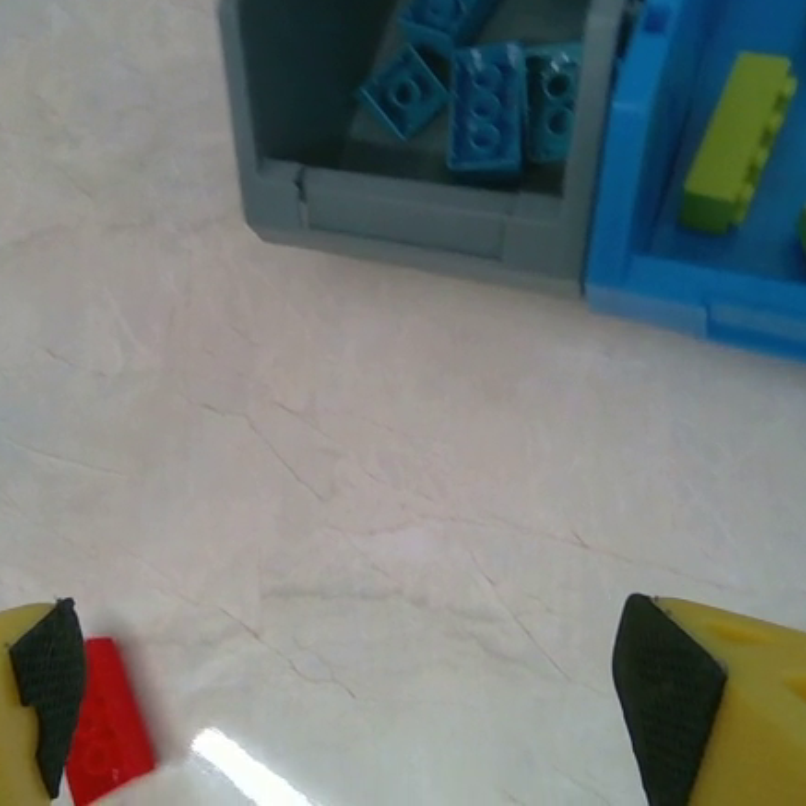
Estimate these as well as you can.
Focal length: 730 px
Query: To put the lime green brick at [760, 85] at the image centre by turning the camera, should the camera turn right or left?
[A] left [B] right
Result: B
Query: If you flipped this picture across its horizontal axis, on which side of the red lego at [113, 751] would the lime green brick at [760, 85] be: left or right?
[A] right [B] left
Result: A
Query: In the unaltered camera image, is the red lego at [113, 751] to the left or right of the gripper?
[A] left [B] right
Result: A
